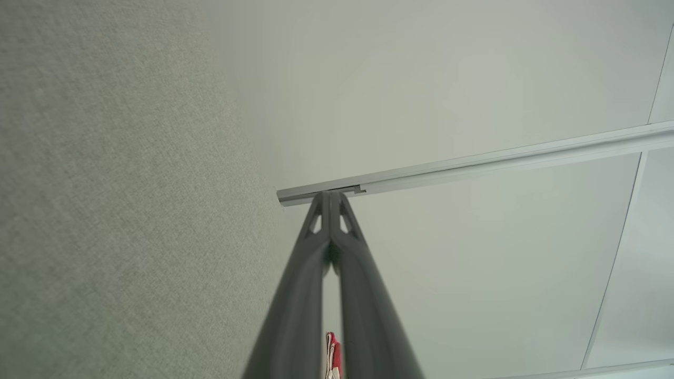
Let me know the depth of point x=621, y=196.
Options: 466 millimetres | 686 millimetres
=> 686 millimetres
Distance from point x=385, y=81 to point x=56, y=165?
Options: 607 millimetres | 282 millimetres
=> 607 millimetres
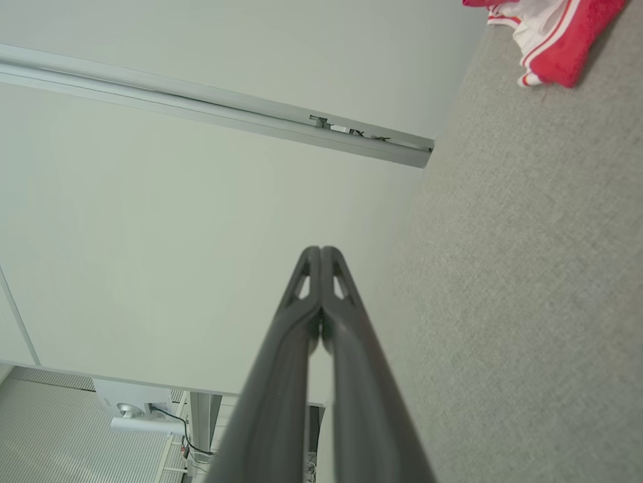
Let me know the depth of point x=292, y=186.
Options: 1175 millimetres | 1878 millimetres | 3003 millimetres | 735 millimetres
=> 735 millimetres
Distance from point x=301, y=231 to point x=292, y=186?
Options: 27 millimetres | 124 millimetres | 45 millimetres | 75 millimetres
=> 124 millimetres
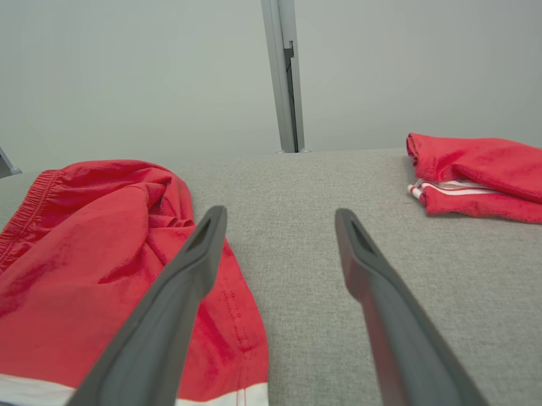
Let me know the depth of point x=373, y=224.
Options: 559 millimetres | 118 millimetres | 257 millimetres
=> 257 millimetres
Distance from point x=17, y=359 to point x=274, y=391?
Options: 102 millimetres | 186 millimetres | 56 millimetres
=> 186 millimetres
